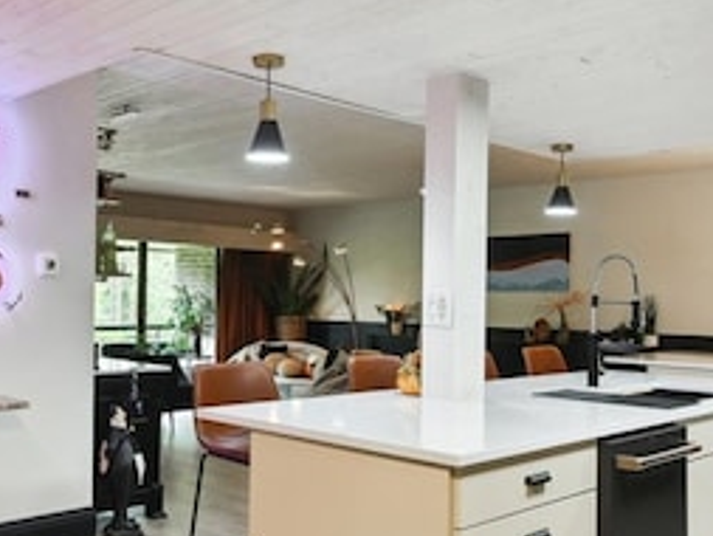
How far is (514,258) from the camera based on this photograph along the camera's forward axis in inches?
340

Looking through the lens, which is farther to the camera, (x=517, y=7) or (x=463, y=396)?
(x=463, y=396)

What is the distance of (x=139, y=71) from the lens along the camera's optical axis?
144 inches

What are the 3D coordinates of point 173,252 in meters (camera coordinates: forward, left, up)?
(9.82, 2.31, 0.19)

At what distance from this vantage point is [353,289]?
1005 cm

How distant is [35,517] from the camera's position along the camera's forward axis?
3722mm

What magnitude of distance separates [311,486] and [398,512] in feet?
1.05

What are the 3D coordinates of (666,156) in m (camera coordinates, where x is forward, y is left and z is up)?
(6.76, -2.32, 0.86)

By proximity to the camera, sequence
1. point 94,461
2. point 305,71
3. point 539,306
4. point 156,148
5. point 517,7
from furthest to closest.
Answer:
1. point 539,306
2. point 156,148
3. point 94,461
4. point 305,71
5. point 517,7

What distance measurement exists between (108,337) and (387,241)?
3.44 metres

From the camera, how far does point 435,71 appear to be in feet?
10.8

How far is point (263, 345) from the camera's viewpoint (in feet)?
28.4

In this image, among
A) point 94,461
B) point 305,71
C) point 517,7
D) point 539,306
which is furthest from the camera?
point 539,306

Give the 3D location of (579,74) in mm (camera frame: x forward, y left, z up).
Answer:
(3414, -848, 764)

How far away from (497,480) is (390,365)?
6.77 feet

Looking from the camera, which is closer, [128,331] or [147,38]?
[147,38]

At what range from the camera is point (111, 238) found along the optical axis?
5175 mm

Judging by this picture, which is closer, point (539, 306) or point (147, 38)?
point (147, 38)

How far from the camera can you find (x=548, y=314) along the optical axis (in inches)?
330

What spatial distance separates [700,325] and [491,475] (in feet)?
19.0

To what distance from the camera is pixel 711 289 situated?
7.29 meters

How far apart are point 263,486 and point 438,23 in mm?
1578

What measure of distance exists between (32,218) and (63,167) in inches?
12.3
